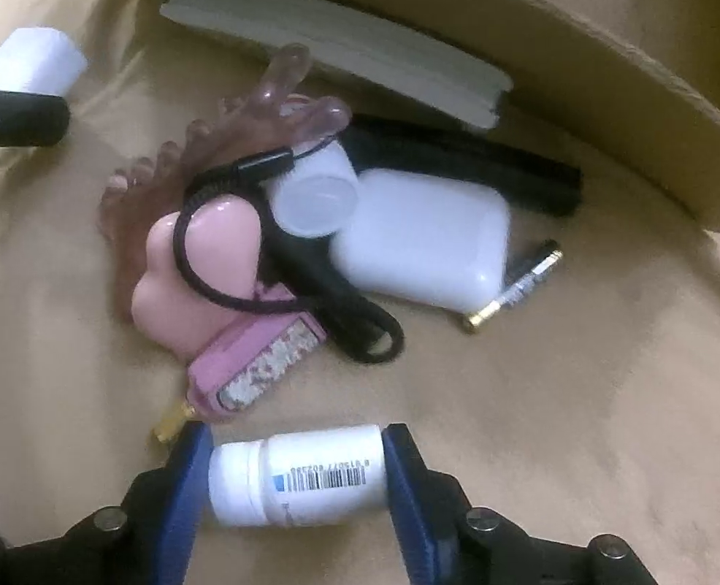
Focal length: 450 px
Prompt: Is the point at (414, 418) nearer to the point the photo was taken from than the point at (449, 10)?
Response: No

Prompt: Would you say the point at (526, 320) or the point at (461, 53) is farther from the camera?
Response: The point at (526, 320)

Prompt: distance from the point at (526, 320) to the point at (414, 418) in cm?
Response: 4.9 cm

Prompt: Camera-to-point at (372, 201) range in cm?
Response: 13.6 cm

